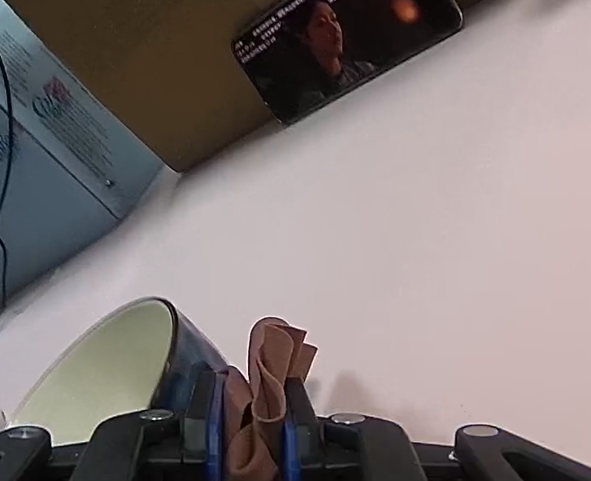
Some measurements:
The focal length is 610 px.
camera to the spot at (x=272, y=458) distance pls 11.4 cm
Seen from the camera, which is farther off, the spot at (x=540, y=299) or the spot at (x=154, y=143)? The spot at (x=154, y=143)
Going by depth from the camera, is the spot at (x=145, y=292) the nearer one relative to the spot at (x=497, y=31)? No
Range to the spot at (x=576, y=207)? 18.8 cm
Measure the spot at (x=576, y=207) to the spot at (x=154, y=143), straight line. 44.9 cm
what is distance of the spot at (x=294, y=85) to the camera 44.0 cm
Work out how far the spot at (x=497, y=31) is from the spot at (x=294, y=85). 16.6 cm
